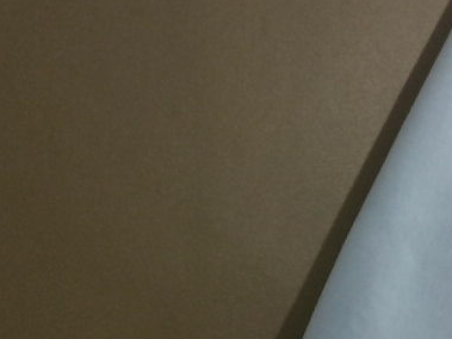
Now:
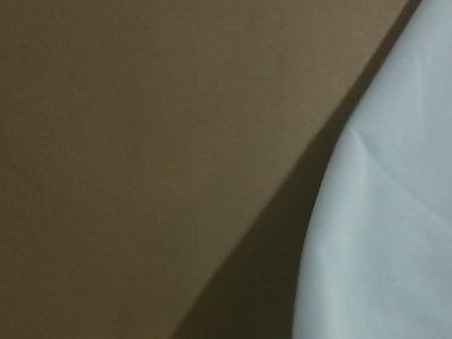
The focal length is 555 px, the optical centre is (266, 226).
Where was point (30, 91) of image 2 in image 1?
[21, 137]
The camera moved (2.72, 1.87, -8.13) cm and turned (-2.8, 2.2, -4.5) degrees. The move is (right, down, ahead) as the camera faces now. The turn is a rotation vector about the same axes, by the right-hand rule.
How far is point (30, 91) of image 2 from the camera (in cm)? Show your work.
In image 1: (21, 137)
Lens distortion: small
Without the rotation = (21, 137) rotated by (2.8, -2.2, 4.5) degrees = (2, 87)
Shift in x = 2 − 30 = -28 px
Pixels from centre = 2 − 266 = -264 px
Depth = (focal length × move right − pixels from centre × move ahead) / shift = (555 × 2.72 − (-264) × (-8.13)) / (-28) = (1509.6 − 2146.32) / (-28) = -636.72 / (-28) = 22.7 cm
